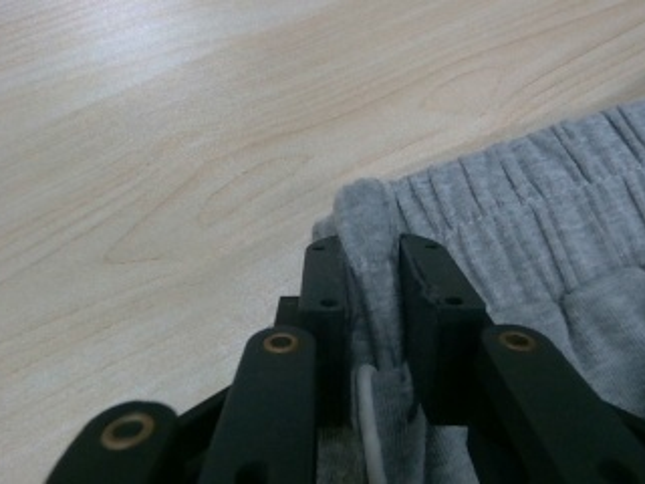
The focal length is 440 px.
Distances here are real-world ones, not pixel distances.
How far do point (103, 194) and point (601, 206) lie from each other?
5.30 inches

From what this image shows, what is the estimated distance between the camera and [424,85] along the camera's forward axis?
140 mm

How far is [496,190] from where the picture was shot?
0.110 m

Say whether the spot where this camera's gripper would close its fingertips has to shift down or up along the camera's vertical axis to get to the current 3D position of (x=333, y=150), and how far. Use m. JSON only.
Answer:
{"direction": "up", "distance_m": 0.035}

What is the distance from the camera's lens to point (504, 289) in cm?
9.8

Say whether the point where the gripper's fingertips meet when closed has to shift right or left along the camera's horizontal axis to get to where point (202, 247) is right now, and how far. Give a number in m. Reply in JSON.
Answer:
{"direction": "left", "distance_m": 0.047}

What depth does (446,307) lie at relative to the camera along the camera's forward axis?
0.071 meters

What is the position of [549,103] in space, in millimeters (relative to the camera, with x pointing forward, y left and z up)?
(138, -73, 45)

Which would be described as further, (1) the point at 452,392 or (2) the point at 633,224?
(2) the point at 633,224

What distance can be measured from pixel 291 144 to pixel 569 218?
0.079 metres

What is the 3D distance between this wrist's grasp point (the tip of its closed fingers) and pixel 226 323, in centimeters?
4.1

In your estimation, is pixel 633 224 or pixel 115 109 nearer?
pixel 633 224

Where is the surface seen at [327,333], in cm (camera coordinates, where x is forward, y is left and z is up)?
(7.5, -0.1, -1.6)

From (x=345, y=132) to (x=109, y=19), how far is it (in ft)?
0.295

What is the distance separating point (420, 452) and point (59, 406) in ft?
0.288

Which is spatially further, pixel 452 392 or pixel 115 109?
pixel 115 109

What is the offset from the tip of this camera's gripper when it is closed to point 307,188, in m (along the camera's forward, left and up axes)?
(0.016, 0.018, 0.023)

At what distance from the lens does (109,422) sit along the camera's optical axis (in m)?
0.058

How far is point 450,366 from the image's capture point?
0.245 ft

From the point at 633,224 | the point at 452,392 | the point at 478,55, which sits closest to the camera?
the point at 452,392

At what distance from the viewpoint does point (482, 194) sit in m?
0.109

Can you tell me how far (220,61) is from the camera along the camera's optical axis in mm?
143

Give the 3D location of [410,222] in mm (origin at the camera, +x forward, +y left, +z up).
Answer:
(105, -21, 5)

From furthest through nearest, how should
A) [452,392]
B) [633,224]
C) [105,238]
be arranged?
[105,238] → [633,224] → [452,392]

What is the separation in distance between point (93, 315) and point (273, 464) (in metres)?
0.088

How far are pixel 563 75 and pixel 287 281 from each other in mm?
114

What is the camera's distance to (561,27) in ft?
0.488
